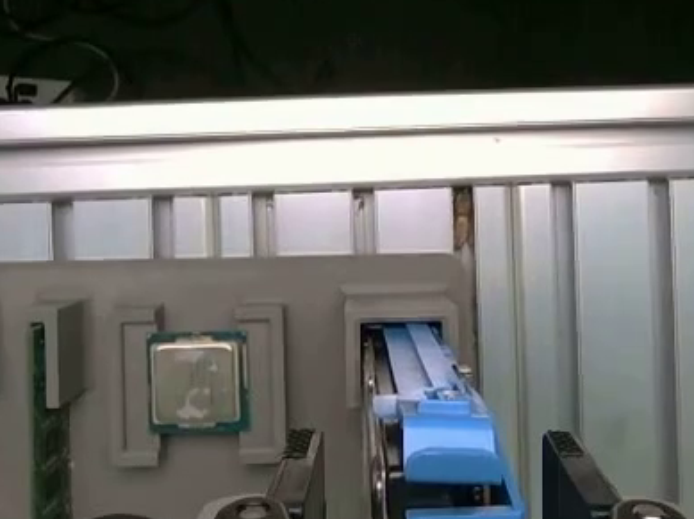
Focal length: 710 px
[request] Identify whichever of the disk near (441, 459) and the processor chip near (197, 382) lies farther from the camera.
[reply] The processor chip is farther.
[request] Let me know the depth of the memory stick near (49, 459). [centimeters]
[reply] That's 25.2 centimeters.
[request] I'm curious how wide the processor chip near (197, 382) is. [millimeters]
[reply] 36 millimeters
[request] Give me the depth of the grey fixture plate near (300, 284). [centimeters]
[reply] 27.3 centimeters from the camera.
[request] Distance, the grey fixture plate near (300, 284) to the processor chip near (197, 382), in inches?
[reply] It comes to 2.0 inches.
